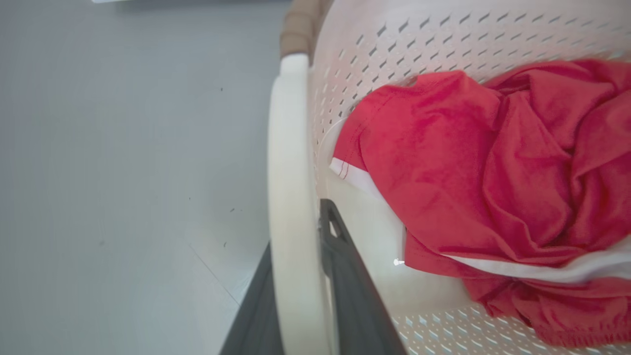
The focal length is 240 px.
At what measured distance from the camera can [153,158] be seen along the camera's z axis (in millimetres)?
198

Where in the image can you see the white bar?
[291, 197]
